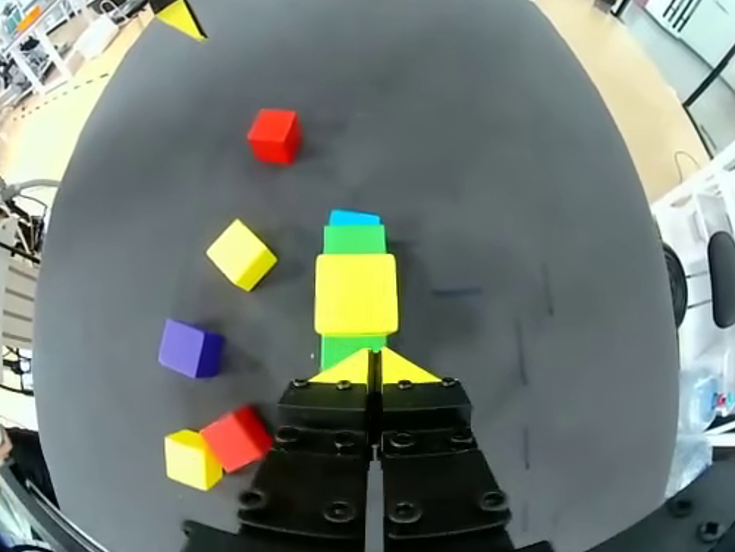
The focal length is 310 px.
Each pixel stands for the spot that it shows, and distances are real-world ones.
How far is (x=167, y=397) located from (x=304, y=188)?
7.44 inches

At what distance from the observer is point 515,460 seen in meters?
0.177

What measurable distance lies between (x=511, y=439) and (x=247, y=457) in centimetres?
17.2

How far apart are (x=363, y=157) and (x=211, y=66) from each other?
22.1 centimetres

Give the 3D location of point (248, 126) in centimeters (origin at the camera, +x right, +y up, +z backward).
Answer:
(-10.6, 12.6, -23.4)

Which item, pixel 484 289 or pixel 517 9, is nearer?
pixel 484 289

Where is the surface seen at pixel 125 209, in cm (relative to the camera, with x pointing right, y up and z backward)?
(-21.9, 5.1, -21.2)

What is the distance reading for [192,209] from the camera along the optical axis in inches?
8.43

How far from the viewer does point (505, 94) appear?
0.839 feet

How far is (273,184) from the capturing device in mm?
221

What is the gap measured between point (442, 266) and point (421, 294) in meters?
0.025

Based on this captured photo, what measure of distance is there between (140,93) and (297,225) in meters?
0.285

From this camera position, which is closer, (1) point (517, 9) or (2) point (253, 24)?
(2) point (253, 24)

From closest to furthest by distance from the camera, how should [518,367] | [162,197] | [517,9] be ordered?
[518,367]
[162,197]
[517,9]

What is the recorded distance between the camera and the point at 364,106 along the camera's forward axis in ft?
0.796

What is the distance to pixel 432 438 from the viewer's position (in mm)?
67

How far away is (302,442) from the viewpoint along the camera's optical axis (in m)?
0.067

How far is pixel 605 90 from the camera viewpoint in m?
1.326

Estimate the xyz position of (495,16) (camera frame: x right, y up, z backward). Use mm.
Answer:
(181, 369, -301)

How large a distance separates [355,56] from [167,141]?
20.7 centimetres

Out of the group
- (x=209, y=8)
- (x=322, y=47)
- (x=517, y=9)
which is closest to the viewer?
(x=322, y=47)

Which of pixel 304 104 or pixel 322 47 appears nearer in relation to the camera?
pixel 304 104

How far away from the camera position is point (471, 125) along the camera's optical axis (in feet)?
0.794
